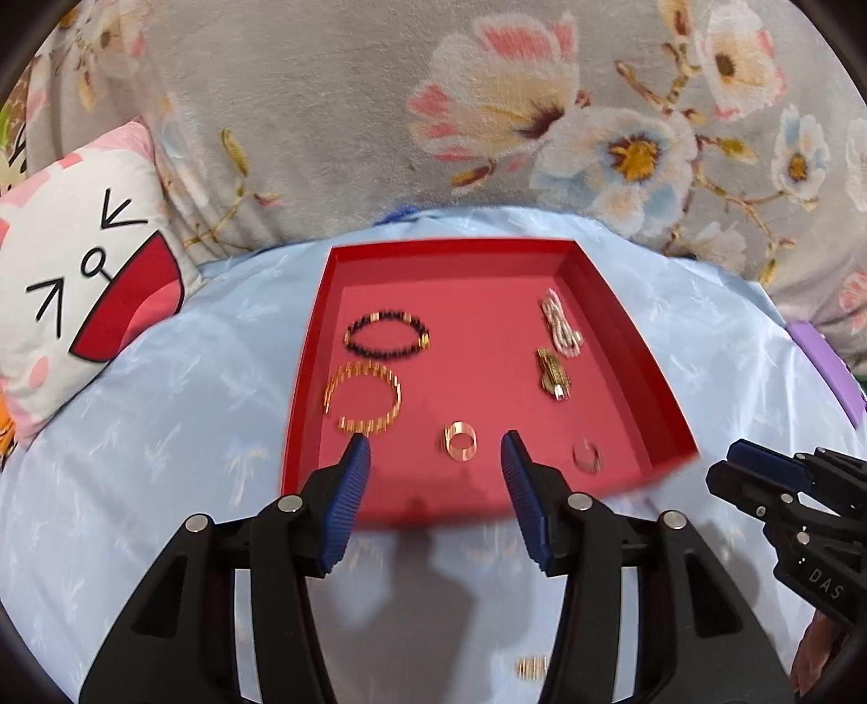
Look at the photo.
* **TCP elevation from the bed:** 3.2 inches
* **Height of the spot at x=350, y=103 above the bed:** 7.9 inches
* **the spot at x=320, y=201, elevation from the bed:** 3.1 inches
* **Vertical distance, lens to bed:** 7.7 inches
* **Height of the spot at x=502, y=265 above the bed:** 1.5 inches
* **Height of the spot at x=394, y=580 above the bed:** 0.0 inches
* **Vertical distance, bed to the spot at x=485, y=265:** 1.5 inches
